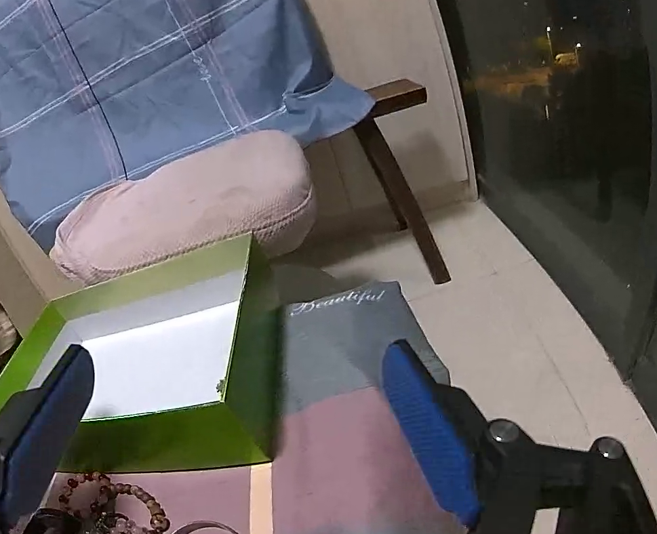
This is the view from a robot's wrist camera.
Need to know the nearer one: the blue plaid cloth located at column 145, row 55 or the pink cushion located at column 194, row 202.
the pink cushion
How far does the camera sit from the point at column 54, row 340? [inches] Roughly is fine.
16 in
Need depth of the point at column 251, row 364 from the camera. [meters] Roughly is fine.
0.28 m
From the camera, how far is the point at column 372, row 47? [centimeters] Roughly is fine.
98 cm
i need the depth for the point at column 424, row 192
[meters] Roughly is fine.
1.24 m
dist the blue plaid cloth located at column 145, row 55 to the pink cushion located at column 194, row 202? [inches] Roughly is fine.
25 in
